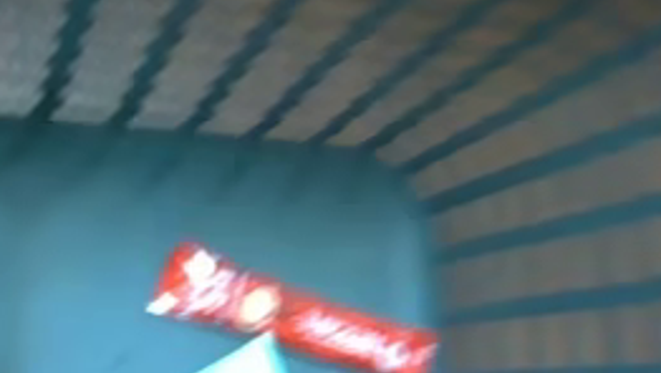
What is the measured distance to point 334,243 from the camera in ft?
1.472

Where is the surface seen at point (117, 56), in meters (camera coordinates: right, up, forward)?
(-0.087, 0.053, 0.337)

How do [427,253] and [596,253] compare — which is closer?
[596,253]

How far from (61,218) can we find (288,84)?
0.413 feet

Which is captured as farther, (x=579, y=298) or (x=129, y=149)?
(x=129, y=149)

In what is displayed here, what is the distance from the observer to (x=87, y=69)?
34.3cm

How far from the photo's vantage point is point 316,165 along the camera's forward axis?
0.453 metres

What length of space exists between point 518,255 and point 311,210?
0.369 feet

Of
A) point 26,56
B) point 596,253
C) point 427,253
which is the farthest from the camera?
point 427,253

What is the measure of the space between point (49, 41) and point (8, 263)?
0.112m

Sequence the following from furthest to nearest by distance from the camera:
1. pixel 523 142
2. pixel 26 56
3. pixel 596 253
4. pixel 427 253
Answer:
pixel 427 253
pixel 523 142
pixel 596 253
pixel 26 56

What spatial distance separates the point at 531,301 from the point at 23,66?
10.00 inches

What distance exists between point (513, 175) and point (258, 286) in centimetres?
13.8

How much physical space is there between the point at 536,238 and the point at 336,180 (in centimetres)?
11.6

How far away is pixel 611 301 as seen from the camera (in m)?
0.360

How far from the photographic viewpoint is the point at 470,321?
0.432 metres

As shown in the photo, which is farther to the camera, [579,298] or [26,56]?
[579,298]

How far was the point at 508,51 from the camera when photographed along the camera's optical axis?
36.2 centimetres

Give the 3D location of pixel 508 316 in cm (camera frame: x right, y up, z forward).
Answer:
(8.9, -6.5, 41.0)

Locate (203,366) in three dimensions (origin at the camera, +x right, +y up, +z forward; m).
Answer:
(-0.063, -0.090, 0.399)

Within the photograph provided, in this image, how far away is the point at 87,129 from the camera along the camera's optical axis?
1.305ft

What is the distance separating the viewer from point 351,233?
455mm

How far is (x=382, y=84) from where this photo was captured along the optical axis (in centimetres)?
38.2
